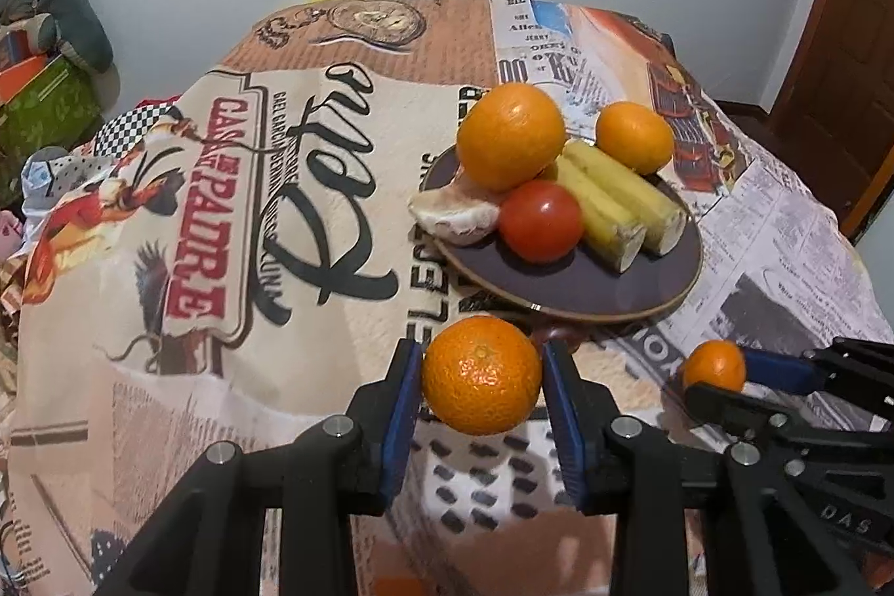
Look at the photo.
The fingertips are 64 mm off the table.
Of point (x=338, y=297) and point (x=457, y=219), point (x=457, y=219) is higher.
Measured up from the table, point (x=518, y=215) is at 36 mm.
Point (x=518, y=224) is 33 mm above the table.
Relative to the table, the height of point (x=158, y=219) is 22 mm.
